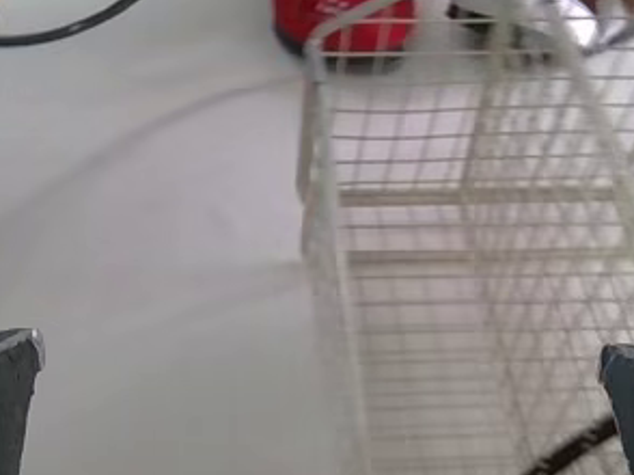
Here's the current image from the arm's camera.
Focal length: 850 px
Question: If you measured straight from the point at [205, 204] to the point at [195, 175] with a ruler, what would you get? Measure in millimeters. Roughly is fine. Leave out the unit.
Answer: 19

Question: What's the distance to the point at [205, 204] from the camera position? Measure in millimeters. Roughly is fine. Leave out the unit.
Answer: 384

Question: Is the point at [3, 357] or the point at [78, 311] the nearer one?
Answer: point at [3, 357]

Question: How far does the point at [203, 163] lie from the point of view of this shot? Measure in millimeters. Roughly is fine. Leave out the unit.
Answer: 401

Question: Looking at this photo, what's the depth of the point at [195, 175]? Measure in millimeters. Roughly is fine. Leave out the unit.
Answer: 395

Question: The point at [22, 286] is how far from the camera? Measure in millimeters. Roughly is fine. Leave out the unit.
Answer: 347

